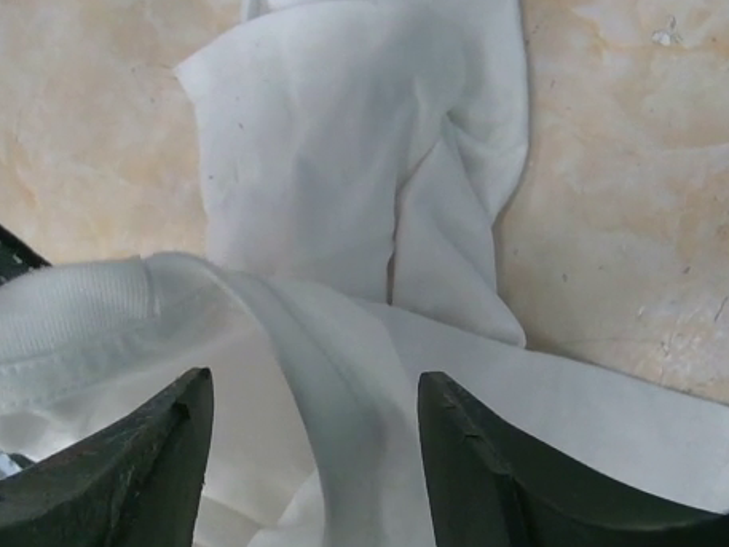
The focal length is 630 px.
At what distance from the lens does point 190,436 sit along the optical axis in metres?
0.12

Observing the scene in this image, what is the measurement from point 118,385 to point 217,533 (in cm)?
6.4

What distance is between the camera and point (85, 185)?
1.187 feet

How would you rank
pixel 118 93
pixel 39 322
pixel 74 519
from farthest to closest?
pixel 118 93
pixel 39 322
pixel 74 519

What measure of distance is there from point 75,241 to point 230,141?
4.98 inches

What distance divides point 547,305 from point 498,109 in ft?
0.31

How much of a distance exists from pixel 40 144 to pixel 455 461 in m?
0.35

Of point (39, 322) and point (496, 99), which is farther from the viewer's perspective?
point (496, 99)

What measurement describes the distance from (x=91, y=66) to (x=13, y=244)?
12.1cm

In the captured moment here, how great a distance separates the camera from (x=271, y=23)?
11.41 inches

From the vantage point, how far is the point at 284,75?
29.3 cm

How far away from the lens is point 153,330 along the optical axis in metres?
0.14

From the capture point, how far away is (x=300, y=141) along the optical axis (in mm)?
284

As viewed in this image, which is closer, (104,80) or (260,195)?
(260,195)

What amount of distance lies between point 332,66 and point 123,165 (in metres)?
0.15

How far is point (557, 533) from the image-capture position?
6.4 cm

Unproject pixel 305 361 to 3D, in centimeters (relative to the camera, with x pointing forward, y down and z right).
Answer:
(14.4, 2.0, -1.4)

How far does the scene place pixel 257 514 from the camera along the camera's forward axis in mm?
178

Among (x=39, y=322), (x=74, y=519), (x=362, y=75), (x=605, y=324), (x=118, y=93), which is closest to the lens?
(x=74, y=519)

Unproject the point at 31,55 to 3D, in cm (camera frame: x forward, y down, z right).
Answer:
(36.6, -13.1, -20.0)

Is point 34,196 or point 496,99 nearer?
point 496,99

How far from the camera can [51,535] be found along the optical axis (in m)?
0.06

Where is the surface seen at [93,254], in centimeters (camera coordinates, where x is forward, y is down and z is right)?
(36.3, -1.1, -16.1)
